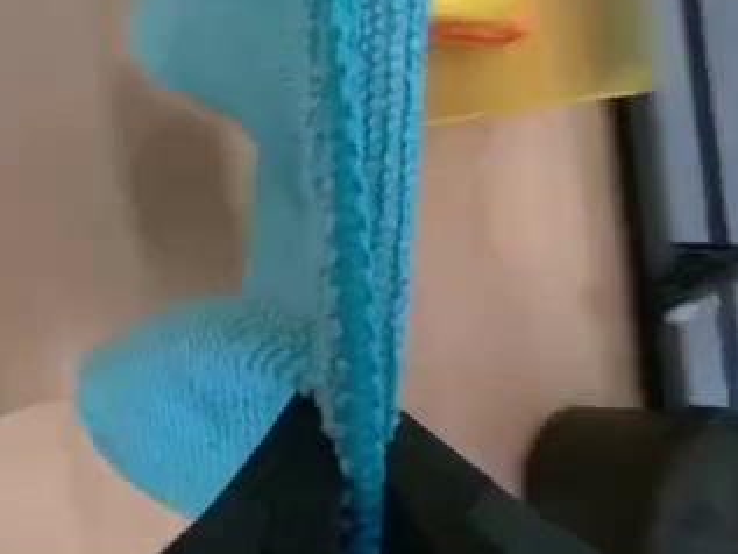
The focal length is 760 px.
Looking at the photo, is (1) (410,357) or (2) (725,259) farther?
(2) (725,259)

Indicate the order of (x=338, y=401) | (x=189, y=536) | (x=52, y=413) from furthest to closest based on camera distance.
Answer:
(x=52, y=413) > (x=338, y=401) > (x=189, y=536)

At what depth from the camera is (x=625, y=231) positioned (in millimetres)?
470

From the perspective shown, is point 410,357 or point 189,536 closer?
point 189,536

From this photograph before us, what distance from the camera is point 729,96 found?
1915 millimetres

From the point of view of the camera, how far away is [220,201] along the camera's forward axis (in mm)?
333

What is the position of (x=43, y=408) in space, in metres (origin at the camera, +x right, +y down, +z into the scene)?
(-0.135, 0.055, 0.299)

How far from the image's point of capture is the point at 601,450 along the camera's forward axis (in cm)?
40.1

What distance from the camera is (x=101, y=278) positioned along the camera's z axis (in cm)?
30.8

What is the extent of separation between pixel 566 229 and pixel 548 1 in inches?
4.89

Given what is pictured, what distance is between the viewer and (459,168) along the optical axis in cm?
40.2

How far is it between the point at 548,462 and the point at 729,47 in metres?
1.769

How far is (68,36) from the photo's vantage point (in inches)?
11.56

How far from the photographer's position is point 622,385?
47.9 cm

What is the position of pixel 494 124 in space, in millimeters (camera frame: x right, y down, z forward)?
(65, -81, 412)

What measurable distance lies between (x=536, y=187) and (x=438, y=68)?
10.3 centimetres

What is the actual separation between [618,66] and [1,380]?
12.80 inches

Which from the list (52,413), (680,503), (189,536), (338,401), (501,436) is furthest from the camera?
(501,436)

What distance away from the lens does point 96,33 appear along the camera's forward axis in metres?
0.299

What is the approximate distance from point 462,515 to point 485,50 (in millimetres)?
341

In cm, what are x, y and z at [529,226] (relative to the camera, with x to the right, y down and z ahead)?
(8.7, -2.7, 43.0)

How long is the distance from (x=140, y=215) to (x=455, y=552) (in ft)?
0.911

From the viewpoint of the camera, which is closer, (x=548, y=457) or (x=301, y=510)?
(x=301, y=510)
